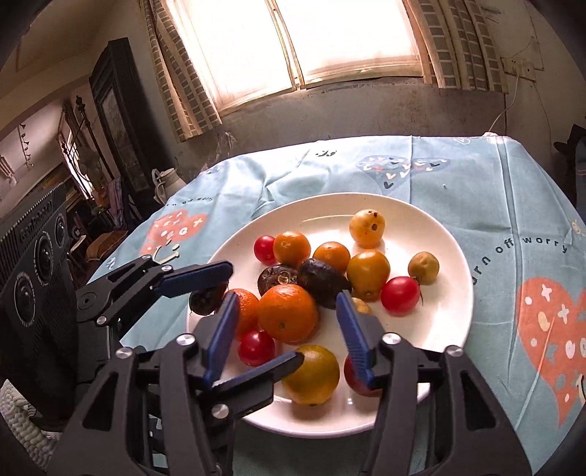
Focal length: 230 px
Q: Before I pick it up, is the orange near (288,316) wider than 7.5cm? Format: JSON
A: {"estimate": false}
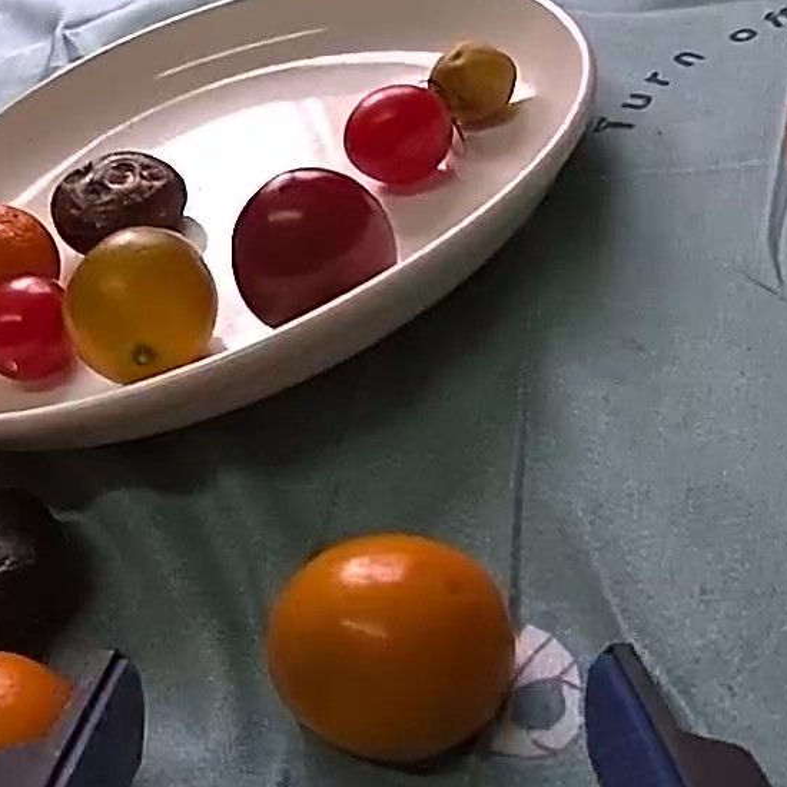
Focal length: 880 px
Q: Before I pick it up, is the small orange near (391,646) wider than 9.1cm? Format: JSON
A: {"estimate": false}
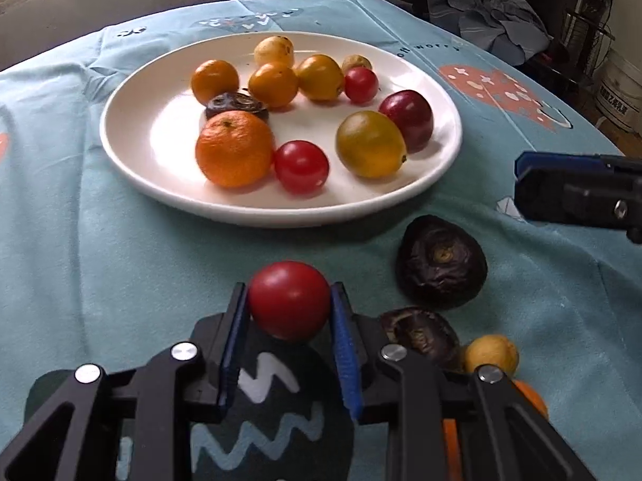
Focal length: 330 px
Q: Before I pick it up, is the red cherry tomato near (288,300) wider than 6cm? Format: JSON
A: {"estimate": false}
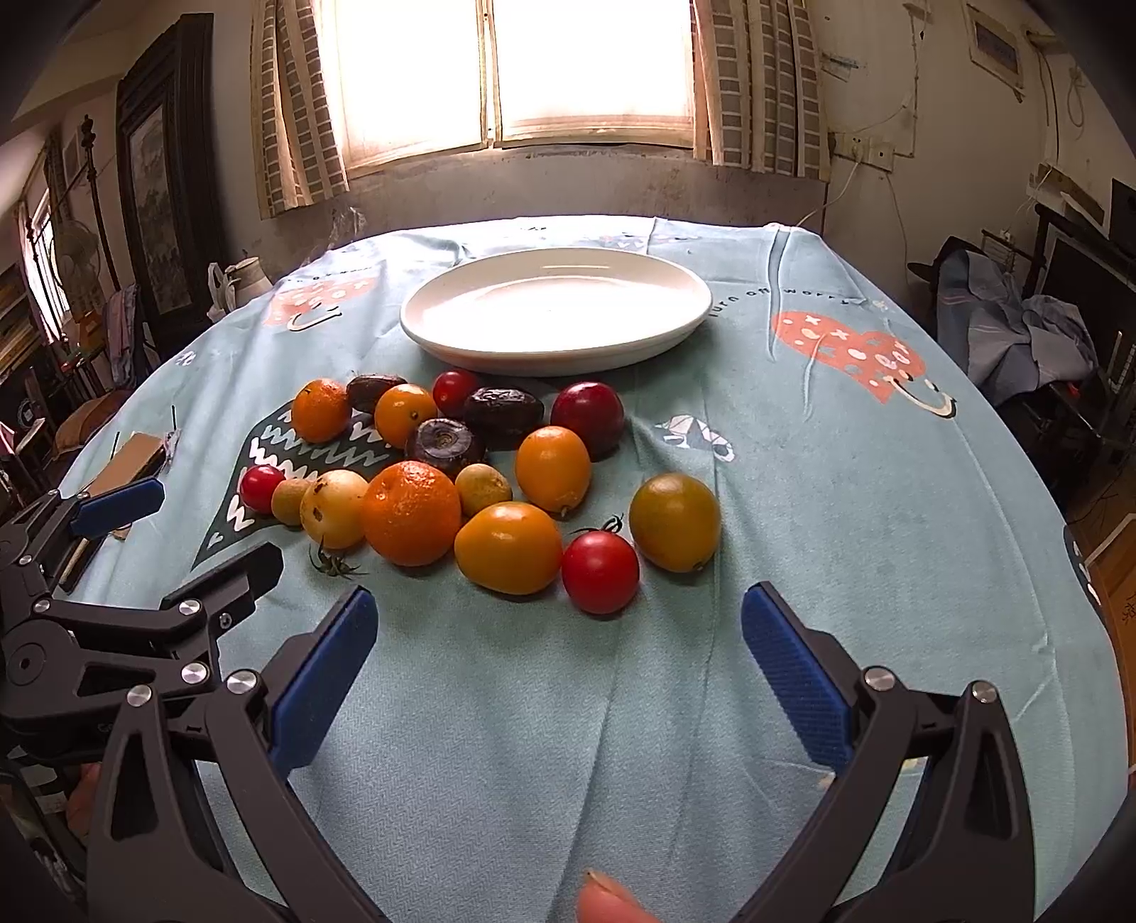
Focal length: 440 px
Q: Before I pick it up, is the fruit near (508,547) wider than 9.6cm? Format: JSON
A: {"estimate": false}
